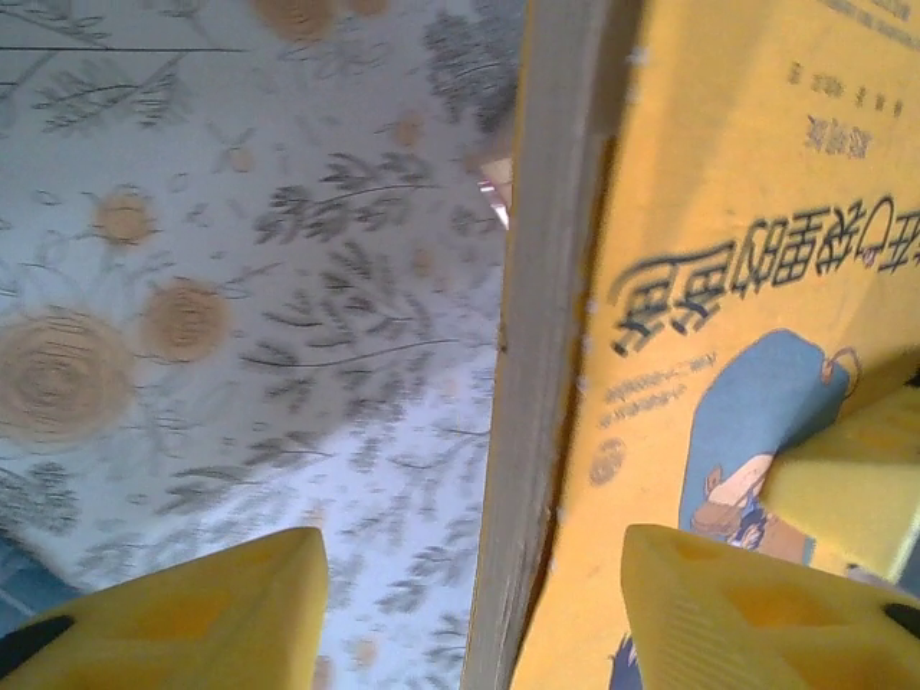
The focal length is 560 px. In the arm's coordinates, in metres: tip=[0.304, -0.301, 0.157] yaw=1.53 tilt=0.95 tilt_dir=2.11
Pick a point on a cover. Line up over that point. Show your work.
Cover: at (733, 273)
Where the gripper would land: (152, 455)
Gap right in the image ≈ 0.043 m
Gap up in the image ≈ 0.048 m
Image right, in the arm's axes = (cos(yaw), sin(yaw)) = (cos(1.53), sin(1.53)) = (0.041, 0.999)
Image up, in the arm's axes = (-sin(yaw), cos(yaw)) = (-0.999, 0.041)
Move = gap right * image right + gap up * image up = 0.043 * (0.041, 0.999) + 0.048 * (-0.999, 0.041) = (-0.046, 0.045) m
New position = tip + move = (0.304, -0.301) + (-0.046, 0.045) = (0.258, -0.256) m
Distance to move = sqrt((-0.046)^2 + 0.045^2) = 0.064 m
Lined up already (within 0.02 m)? 0.064 >= 0.02, so no
